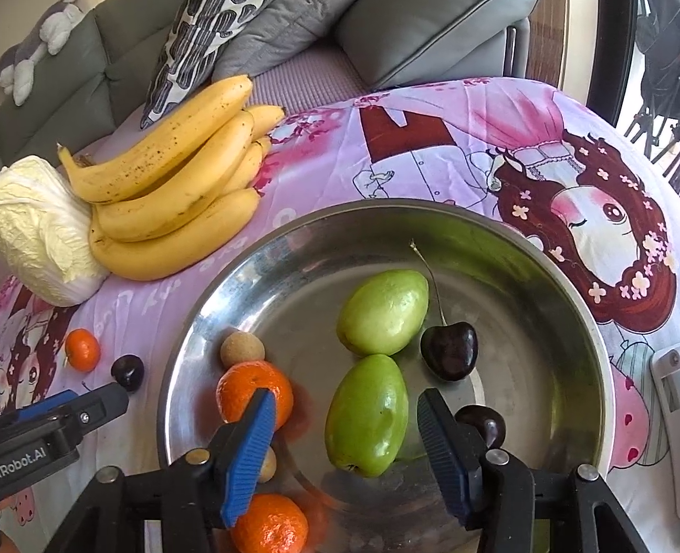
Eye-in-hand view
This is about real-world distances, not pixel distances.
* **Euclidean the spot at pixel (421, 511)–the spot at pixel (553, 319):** 11.8 centimeters.
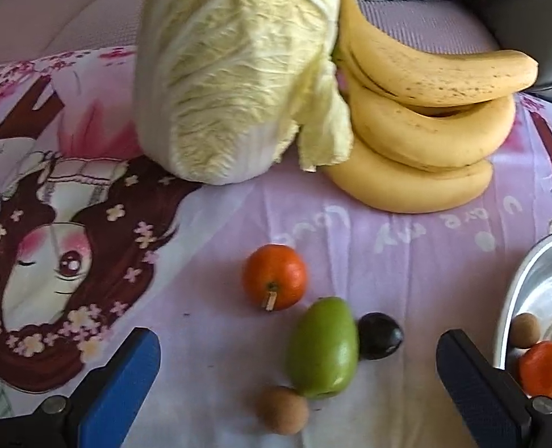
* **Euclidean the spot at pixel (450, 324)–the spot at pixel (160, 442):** 19.2 centimeters.
